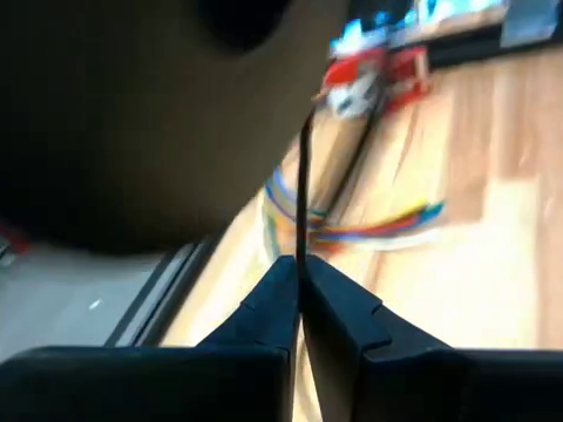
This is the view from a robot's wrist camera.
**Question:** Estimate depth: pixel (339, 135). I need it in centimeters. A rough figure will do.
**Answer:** 50 cm

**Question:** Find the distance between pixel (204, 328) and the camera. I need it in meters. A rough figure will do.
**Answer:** 0.35 m

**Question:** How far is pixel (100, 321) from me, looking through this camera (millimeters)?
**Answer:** 1672 mm

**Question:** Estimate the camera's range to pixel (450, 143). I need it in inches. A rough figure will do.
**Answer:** 16 in

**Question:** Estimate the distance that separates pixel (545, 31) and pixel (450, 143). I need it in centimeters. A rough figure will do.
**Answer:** 19 cm

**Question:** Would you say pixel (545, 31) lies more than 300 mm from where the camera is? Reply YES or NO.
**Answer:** YES

